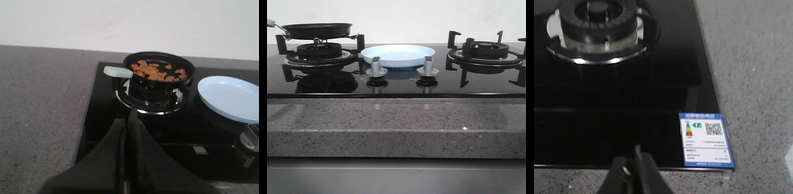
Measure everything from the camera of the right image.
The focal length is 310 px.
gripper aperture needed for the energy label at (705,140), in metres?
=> roughly 0.047 m
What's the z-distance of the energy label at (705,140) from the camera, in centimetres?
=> Roughly 31.2 cm from the viewpoint.
